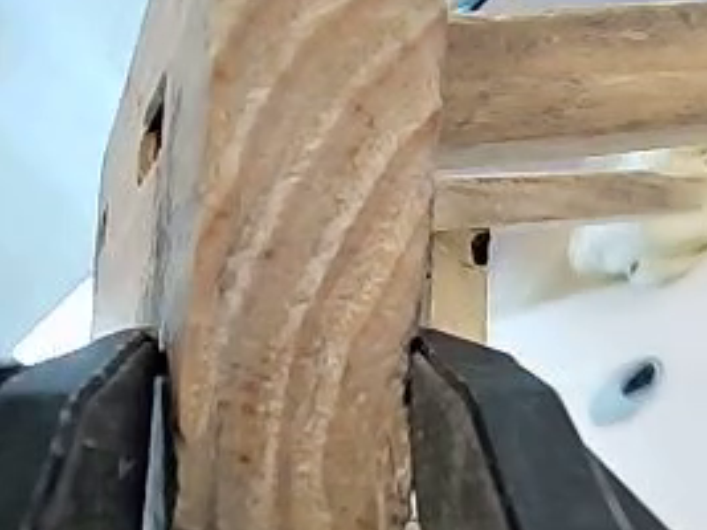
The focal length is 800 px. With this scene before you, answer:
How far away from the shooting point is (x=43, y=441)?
64 mm

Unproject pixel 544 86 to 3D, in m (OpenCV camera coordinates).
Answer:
(0.027, -0.025, 0.120)

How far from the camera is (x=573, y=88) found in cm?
12.1

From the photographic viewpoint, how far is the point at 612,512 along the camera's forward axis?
6.5cm

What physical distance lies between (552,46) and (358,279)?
51 millimetres

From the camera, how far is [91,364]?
3.04 inches

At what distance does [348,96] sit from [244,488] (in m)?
0.047

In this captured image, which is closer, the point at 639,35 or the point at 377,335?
the point at 377,335

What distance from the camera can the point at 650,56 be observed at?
0.408ft

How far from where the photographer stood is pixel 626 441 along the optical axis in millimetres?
487

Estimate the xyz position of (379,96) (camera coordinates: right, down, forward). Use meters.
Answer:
(0.003, -0.020, 0.098)

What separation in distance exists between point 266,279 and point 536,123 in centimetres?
5.1

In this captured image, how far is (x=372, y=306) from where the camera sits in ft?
0.301

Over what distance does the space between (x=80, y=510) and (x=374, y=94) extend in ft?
0.193

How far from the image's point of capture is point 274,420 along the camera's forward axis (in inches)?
3.44

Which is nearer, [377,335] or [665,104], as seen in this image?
[377,335]

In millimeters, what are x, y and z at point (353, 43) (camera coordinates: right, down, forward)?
(0, -26, 99)

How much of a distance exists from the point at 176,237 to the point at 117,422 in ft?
0.082

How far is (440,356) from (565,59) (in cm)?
5.6

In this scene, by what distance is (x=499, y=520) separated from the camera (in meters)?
0.064
